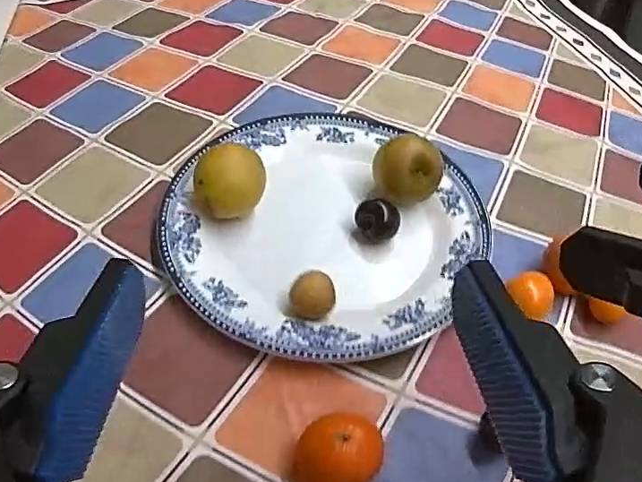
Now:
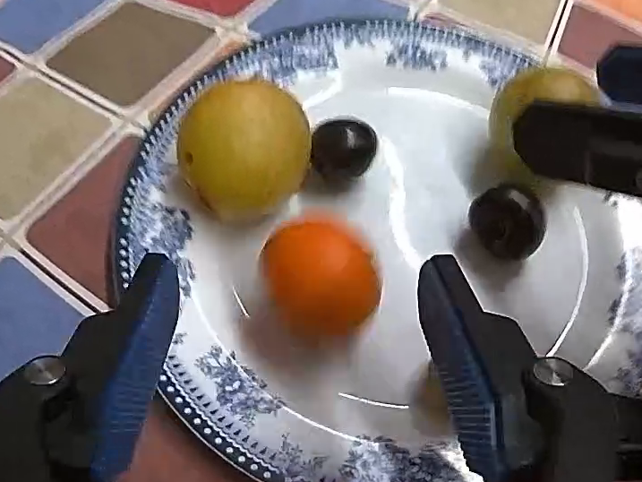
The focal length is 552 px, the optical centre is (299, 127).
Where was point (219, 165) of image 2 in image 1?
[218, 186]
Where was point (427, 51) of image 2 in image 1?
[342, 132]
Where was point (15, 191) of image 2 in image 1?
[92, 209]
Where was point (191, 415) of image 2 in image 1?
[198, 307]
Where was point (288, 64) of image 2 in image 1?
[256, 140]
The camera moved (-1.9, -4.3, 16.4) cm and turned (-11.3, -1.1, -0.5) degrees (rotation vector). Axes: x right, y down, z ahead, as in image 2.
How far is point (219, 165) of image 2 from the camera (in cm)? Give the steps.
Match in image 1: (218, 186)
Lens distortion: small
With the camera's turn undone = (218, 186) rotated by (11.3, 1.1, 0.5) degrees = (229, 76)
Shift in y = 76 − 165 = -89 px
Pixels from centre = 76 − 127 = -51 px
Depth = (focal length × move down − pixels from centre × move ahead) / shift = (552 × (-4.3) − (-51) × 16.4) / (-89) = (-2373.6 − (-836.4)) / (-89) = -1537.2 / (-89) = 17.3 cm
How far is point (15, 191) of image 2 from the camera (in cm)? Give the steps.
Match in image 1: (92, 209)
Lens distortion: too large to triangulate
Depth ≈ 20.9 cm
